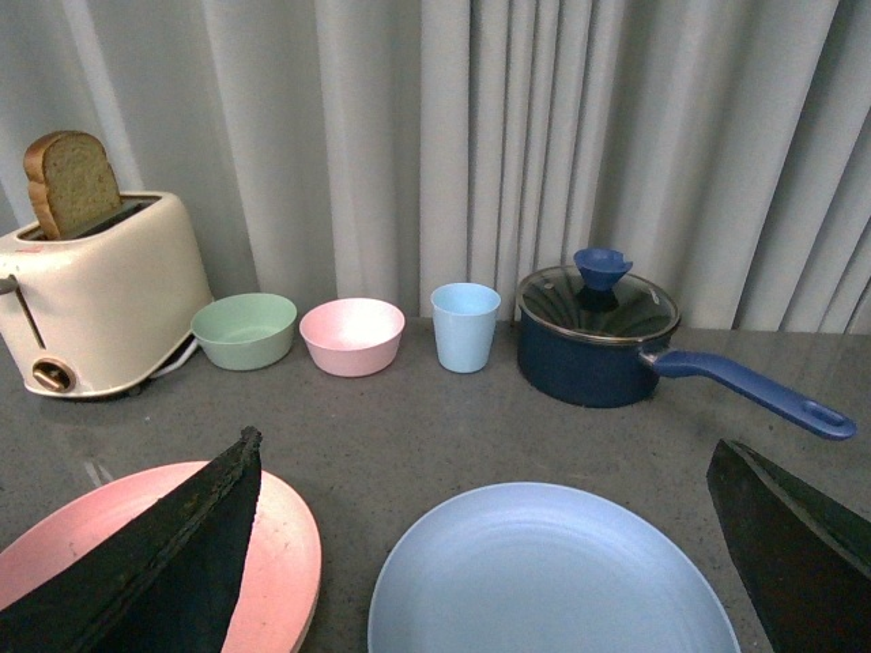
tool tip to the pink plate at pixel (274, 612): 31.0 centimeters.
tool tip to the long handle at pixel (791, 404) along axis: 25.4 centimeters.
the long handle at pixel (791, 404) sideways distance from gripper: Right by 26.3 centimeters.
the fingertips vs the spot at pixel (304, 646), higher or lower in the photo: Higher.
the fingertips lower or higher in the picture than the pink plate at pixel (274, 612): Higher.
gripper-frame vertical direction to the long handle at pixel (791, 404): Down.
